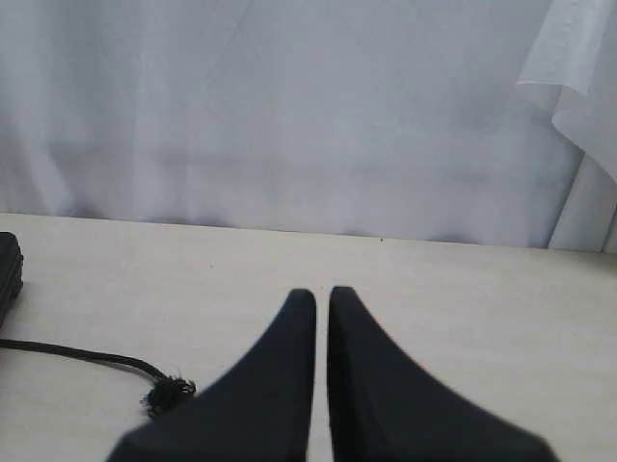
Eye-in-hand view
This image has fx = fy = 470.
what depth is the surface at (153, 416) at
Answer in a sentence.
In this image, the depth of the surface at (153, 416) is roughly 38.3cm.
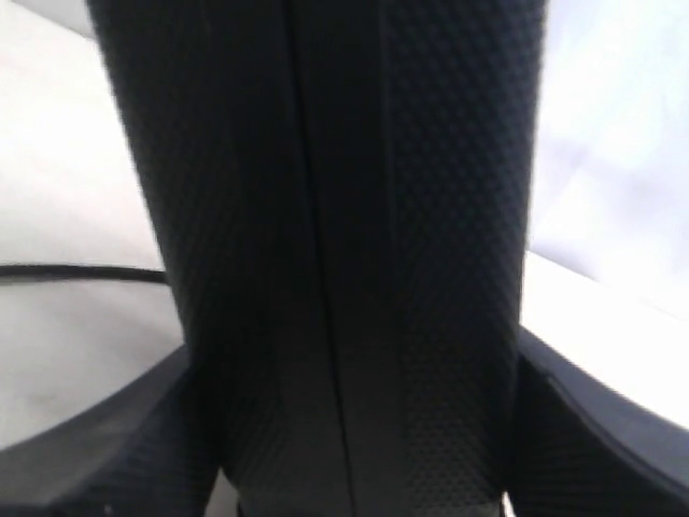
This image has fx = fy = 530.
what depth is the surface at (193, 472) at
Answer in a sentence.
In this image, the depth of the surface at (193, 472) is roughly 9.3cm.
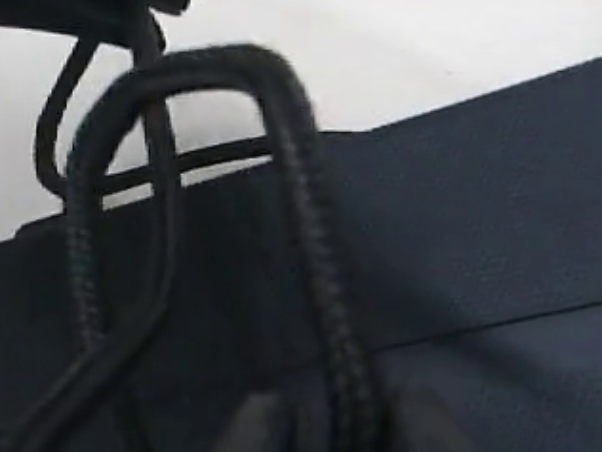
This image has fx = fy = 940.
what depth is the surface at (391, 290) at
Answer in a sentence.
In this image, the depth of the surface at (391, 290) is roughly 19.9cm.
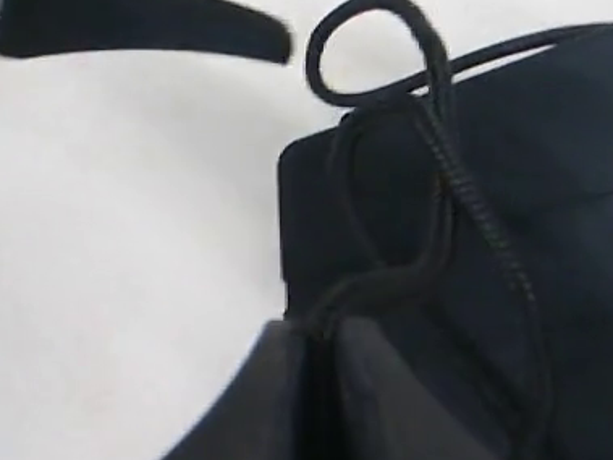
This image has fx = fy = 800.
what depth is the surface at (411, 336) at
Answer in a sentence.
In this image, the depth of the surface at (411, 336) is roughly 26.4cm.
